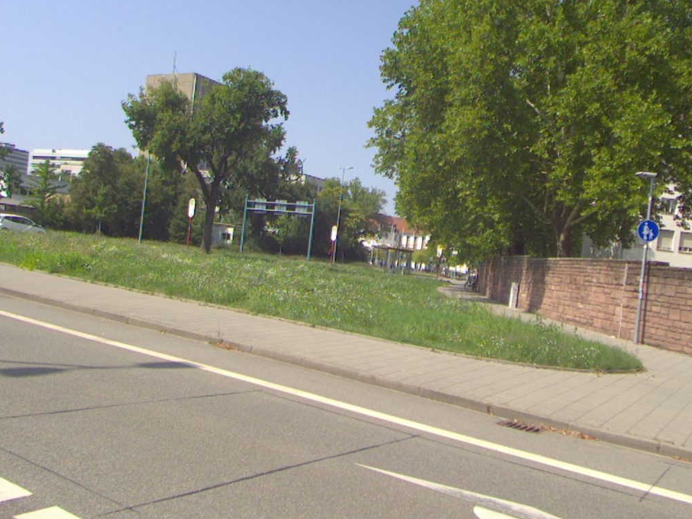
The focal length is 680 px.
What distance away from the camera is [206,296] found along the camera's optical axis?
51.2ft

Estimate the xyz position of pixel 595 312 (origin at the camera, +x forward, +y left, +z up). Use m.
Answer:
(21.61, -8.06, -1.67)

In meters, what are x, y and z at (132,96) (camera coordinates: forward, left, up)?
(38.48, 12.01, 8.82)

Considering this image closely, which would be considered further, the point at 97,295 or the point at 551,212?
the point at 551,212

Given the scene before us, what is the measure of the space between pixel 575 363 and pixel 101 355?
7909 millimetres

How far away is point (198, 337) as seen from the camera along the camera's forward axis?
11.4m

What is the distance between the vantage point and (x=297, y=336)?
1215 centimetres

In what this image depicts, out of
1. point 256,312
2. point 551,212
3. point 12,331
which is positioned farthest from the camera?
point 551,212

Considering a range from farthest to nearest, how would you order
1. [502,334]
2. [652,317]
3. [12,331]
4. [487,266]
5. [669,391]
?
[487,266], [652,317], [502,334], [669,391], [12,331]

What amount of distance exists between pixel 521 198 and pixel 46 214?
59.4m

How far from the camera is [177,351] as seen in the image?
392 inches

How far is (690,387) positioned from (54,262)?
15.9 metres

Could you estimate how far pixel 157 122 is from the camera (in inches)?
1485

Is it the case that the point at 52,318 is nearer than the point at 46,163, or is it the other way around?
the point at 52,318

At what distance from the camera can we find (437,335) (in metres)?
13.0

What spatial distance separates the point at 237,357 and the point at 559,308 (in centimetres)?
1743

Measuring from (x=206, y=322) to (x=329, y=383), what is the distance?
4509 mm

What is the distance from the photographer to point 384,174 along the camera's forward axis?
44889 millimetres

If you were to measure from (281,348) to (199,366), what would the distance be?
2081mm

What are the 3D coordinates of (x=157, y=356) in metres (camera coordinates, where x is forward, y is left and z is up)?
(9.24, 2.55, -1.28)

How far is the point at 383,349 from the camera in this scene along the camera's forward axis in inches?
459

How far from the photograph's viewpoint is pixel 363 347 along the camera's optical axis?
11.8 m

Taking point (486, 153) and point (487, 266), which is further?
point (487, 266)
